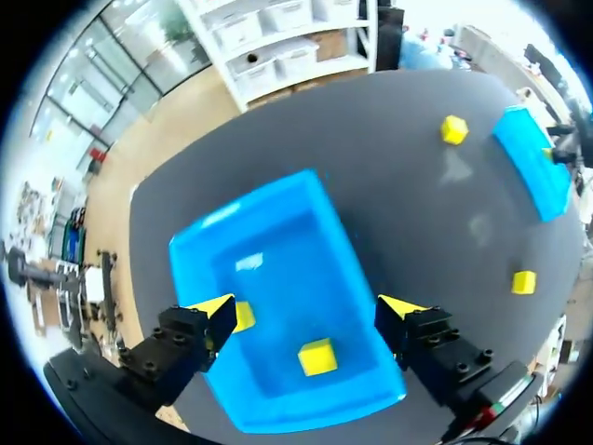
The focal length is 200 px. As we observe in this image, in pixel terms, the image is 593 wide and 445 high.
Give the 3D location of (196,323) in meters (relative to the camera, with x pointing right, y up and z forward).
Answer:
(-0.042, -0.042, 0.067)

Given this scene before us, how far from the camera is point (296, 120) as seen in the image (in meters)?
0.284

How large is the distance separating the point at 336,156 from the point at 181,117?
2.174 metres

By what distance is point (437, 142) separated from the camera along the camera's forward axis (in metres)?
0.228

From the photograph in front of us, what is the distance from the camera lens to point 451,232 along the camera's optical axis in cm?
19.1

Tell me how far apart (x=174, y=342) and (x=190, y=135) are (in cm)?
189.5

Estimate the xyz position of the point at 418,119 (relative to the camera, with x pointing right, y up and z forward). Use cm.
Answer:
(19.9, 17.3, 24.6)

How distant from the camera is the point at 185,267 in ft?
0.619

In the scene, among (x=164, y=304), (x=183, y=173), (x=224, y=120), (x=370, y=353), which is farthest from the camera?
(x=224, y=120)

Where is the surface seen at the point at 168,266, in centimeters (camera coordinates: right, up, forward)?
(-20.6, -6.9, 25.9)

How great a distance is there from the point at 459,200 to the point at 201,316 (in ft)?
0.990

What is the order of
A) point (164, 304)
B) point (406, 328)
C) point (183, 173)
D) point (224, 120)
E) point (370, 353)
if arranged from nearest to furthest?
point (406, 328) < point (370, 353) < point (164, 304) < point (183, 173) < point (224, 120)

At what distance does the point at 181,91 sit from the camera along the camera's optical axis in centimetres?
187.9

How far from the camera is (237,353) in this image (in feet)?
0.640

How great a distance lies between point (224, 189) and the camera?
0.892ft

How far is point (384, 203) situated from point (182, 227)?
0.952ft

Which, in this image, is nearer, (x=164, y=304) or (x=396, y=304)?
(x=396, y=304)

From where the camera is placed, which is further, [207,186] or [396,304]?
[207,186]

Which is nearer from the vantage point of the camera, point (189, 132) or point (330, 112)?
point (330, 112)

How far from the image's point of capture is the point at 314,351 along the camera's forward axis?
0.158 meters

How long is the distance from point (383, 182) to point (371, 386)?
0.256 meters

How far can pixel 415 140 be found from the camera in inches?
9.30

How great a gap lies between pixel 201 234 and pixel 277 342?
148mm
